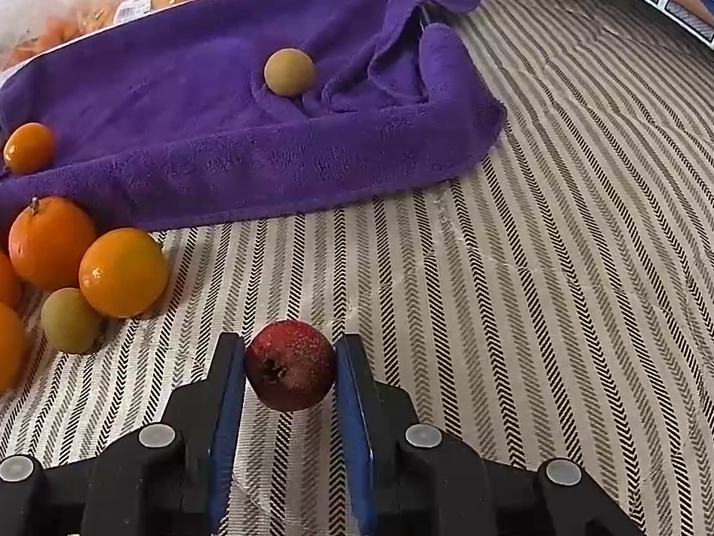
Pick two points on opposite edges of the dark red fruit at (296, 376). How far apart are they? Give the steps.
Real size ≈ 2.4 cm
Opposite edges: (270, 323), (311, 406)
Apparent size = √((311 - 270)² + (406 - 323)²) = 93 px
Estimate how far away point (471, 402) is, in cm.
11.7
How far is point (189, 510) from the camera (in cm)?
6.4
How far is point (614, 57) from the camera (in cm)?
21.2
